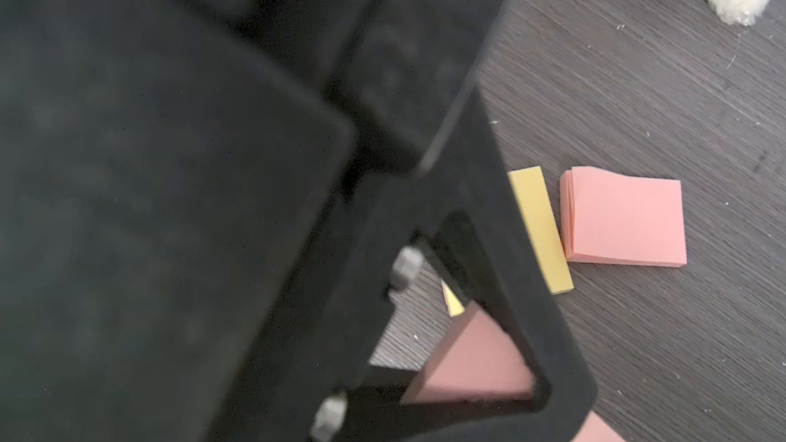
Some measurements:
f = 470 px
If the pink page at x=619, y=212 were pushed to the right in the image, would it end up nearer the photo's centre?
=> no
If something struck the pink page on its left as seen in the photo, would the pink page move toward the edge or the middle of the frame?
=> the edge
